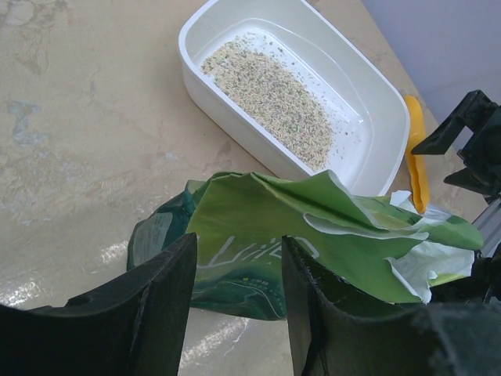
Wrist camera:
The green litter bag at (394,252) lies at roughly 6.4 inches from the camera.
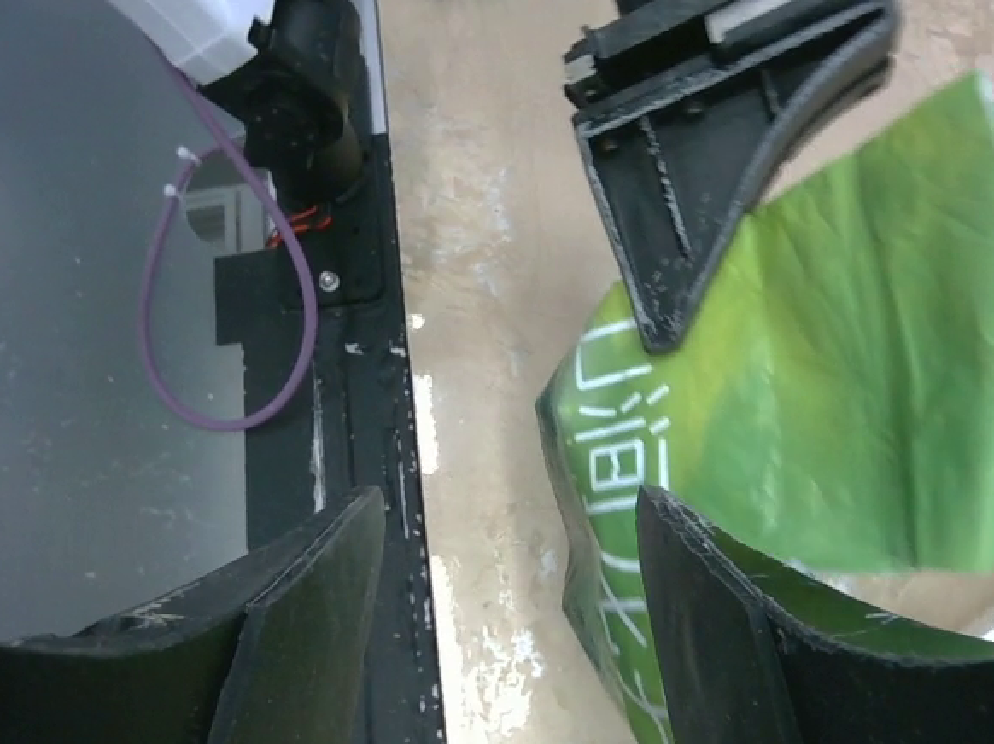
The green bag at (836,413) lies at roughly 7.9 inches from the camera.
